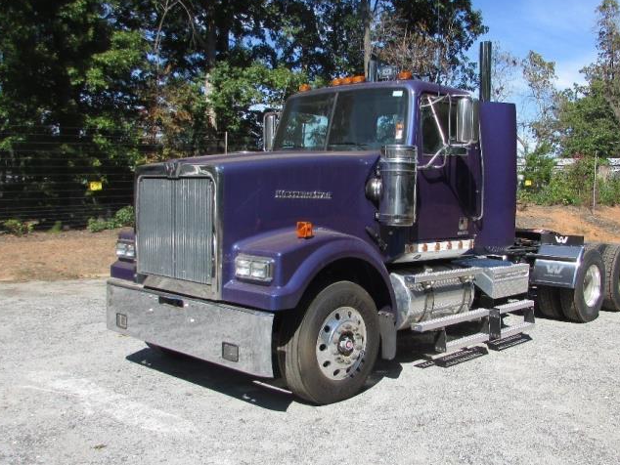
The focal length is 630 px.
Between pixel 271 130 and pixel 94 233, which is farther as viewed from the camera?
pixel 94 233

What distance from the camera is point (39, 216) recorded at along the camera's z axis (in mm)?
14614

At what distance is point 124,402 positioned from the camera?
511 cm

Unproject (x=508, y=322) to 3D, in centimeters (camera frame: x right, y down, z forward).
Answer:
(262, 120, 818)

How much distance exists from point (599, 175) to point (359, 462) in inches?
921

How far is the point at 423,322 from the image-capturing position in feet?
19.6

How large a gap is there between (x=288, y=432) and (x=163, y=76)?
48.5ft

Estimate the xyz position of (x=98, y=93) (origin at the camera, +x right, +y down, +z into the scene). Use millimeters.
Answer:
(-5277, -3497, 16501)

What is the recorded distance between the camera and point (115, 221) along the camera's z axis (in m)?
15.4

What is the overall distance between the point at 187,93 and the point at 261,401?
13.5 m

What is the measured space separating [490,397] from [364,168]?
223 centimetres

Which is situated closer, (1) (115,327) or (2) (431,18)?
(1) (115,327)

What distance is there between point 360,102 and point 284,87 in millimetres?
11872

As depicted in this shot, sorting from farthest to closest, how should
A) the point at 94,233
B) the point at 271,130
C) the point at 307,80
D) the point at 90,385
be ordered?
1. the point at 307,80
2. the point at 94,233
3. the point at 271,130
4. the point at 90,385

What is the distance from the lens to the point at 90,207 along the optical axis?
15314mm

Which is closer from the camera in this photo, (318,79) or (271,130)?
(271,130)

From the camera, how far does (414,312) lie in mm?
5873

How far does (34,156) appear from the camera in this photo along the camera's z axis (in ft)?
48.7

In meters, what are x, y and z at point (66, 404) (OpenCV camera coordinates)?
(-1.86, 1.33, 5.06)

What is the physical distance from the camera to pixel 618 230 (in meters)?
20.6

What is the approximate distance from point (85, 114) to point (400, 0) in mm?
13456

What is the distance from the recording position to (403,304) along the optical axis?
18.9 ft

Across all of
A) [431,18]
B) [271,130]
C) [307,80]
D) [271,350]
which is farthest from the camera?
[431,18]
